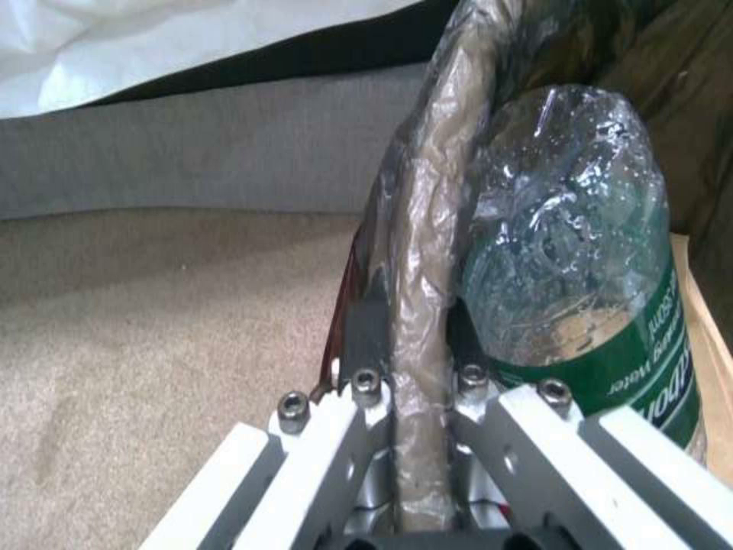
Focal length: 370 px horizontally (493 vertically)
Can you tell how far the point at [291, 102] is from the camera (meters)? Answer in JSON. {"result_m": 0.435}
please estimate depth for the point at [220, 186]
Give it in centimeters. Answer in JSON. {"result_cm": 51.8}
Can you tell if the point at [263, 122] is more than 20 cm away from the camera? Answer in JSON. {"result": true}
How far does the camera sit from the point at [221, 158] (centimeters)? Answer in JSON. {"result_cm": 48.7}
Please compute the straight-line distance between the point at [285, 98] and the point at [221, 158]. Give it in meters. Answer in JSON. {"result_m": 0.118}
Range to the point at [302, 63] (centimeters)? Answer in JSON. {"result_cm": 39.8}
